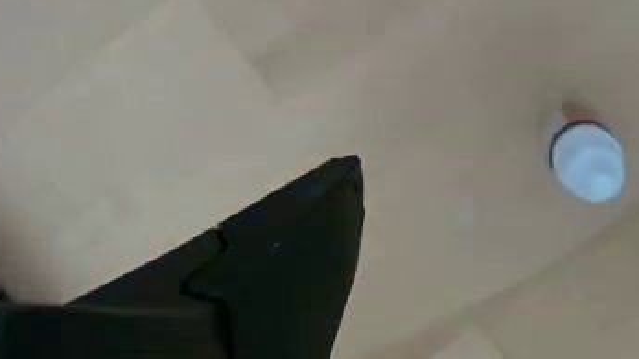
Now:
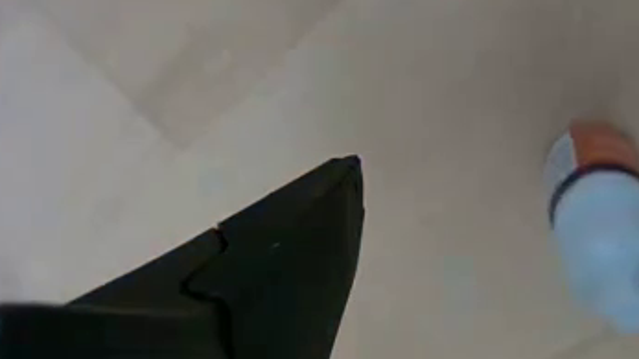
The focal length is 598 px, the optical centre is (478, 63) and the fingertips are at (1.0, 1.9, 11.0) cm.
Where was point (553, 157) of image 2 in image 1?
[549, 121]
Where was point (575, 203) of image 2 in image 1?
[565, 146]
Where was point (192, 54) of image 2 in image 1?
[300, 35]
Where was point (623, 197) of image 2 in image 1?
[597, 142]
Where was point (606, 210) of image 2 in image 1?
[585, 150]
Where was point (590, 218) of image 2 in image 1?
[574, 155]
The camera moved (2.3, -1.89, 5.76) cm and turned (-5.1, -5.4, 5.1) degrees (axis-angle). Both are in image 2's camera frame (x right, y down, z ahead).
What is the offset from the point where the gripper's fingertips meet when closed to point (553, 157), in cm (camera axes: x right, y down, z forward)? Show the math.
In image 1: (549, 121)
Lens distortion: small
Without the rotation = (549, 121) rotated by (5.1, 5.4, -5.1) degrees = (609, 59)
Parallax in y = 59 − 157 = -98 px
Pixels from centre = 59 − 63 = -4 px
Depth = (focal length × move down − pixels from centre × move ahead) ÷ parallax = (598 × (-1.89) − (-4) × 5.76) ÷ (-98) = (-1130.22 − (-23.04)) ÷ (-98) = -1107.18 ÷ (-98) = 11.3 cm
Right of the camera = (x − centre x) × depth ÷ focal length = (553 − 478) × 11.3 ÷ 598 = 1.4 cm
Down from the camera = (y − centre y) × depth ÷ focal length = (157 − 63) × 11.3 ÷ 598 = 1.8 cm
Offset = (right, down, depth) − fingertips = (1.4, 1.8, 11.3) − (1.0, 1.9, 11.0) = (0.4, -0.1, 0.3) cm
Between the fingers? yes
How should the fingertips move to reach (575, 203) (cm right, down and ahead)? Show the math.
In image 1: (565, 146)
Lens distortion: small
Without the rotation = (565, 146) rotated by (5.1, 5.4, -5.1) degrees = (627, 83)
Parallax in y = 83 − 203 = -120 px
Pixels from centre = 83 − 63 = 20 px
Depth = (focal length × move down − pixels from centre × move ahead) ÷ parallax = (598 × (-1.89) − 20 × 5.76) ÷ (-120) = (-1130.22 − 115.2) ÷ (-120) = -1245.42 ÷ (-120) = 10.4 cm
Right of the camera = (x − centre x) × depth ÷ focal length = (575 − 478) × 10.4 ÷ 598 = 1.7 cm
Down from the camera = (y − centre y) × depth ÷ focal length = (203 − 63) × 10.4 ÷ 598 = 2.4 cm
Offset = (right, down, depth) − fingertips = (1.7, 2.4, 10.4) − (1.0, 1.9, 11.0) = (0.7, 0.5, -0.6) cm
Between the fingers? yes
